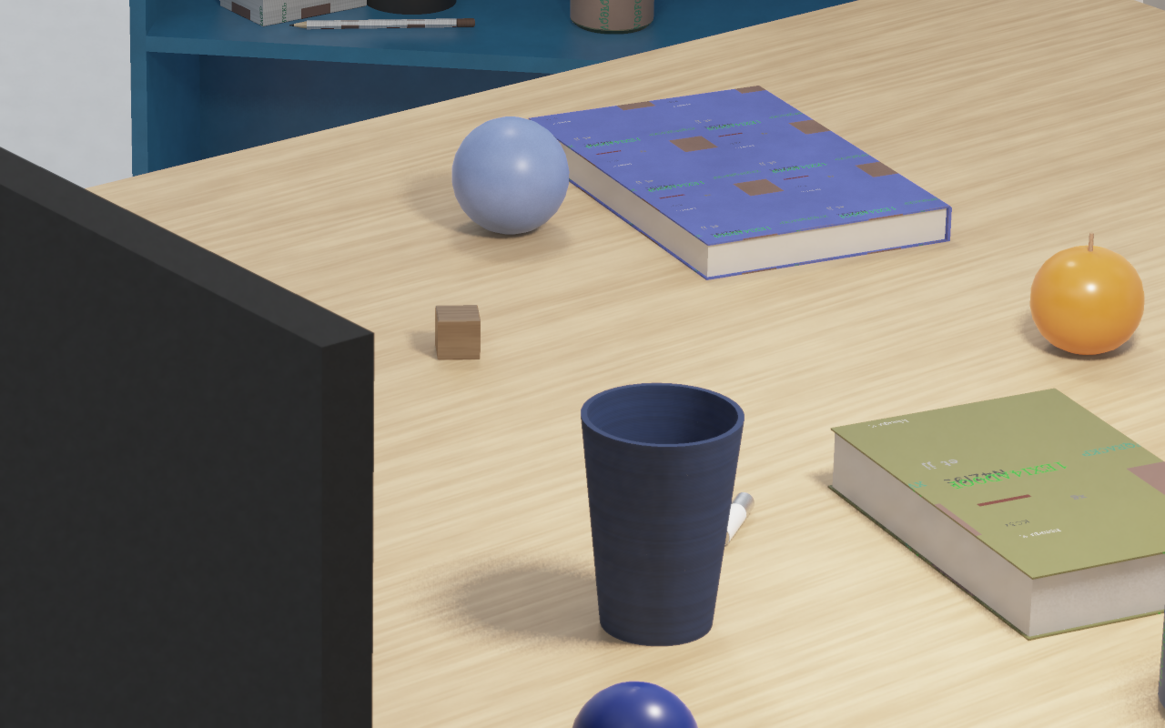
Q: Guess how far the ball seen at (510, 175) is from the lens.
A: Roughly 8.4 ft
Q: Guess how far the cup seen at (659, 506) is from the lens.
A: Roughly 6.8 ft
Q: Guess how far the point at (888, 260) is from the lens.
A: Roughly 8.5 ft
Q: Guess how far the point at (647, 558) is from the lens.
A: Roughly 6.9 ft
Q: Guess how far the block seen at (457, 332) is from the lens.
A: Roughly 8.0 ft
